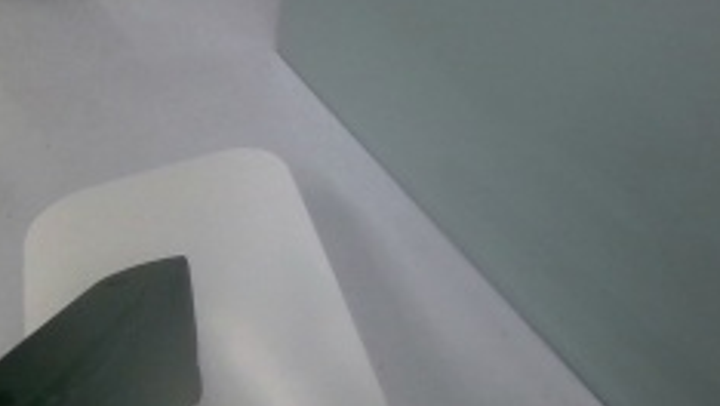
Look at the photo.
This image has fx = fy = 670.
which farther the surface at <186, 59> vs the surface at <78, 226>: The surface at <186, 59>.
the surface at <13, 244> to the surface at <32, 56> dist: 3 inches.
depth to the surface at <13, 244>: 7 inches.
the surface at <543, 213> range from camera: 6 inches.
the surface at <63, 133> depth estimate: 8 inches.
